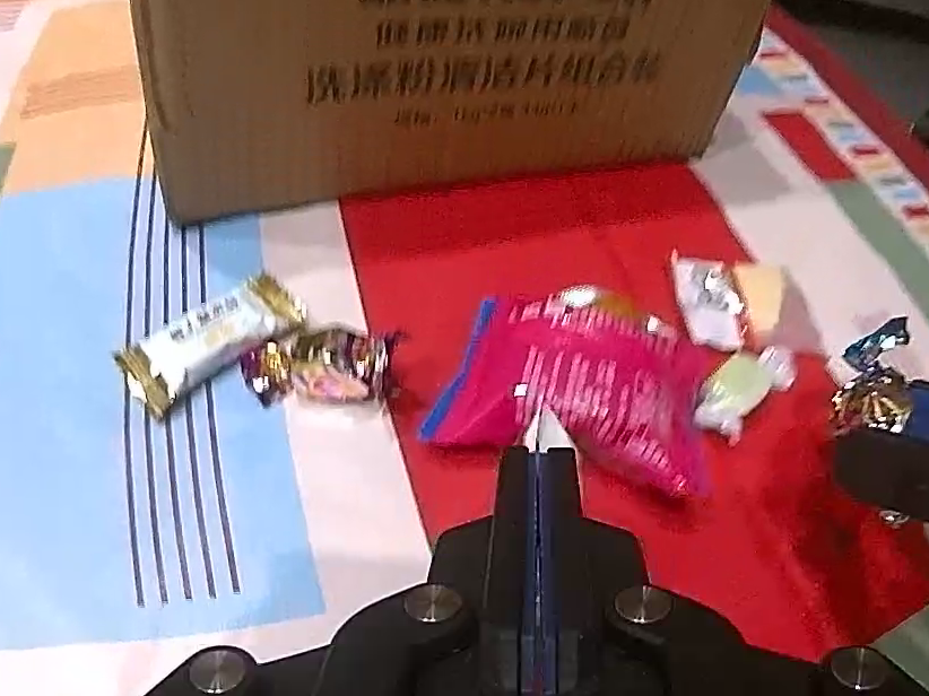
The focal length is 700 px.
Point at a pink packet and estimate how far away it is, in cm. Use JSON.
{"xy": [590, 394], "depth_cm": 18.0}
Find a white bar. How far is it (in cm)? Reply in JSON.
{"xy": [206, 344], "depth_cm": 18.6}
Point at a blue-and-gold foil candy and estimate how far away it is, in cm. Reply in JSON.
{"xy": [873, 394], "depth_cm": 16.3}
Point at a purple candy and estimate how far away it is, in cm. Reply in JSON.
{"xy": [324, 372], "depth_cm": 18.3}
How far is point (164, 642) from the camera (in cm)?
13.7
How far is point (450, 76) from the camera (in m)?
0.222
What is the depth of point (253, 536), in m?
0.163
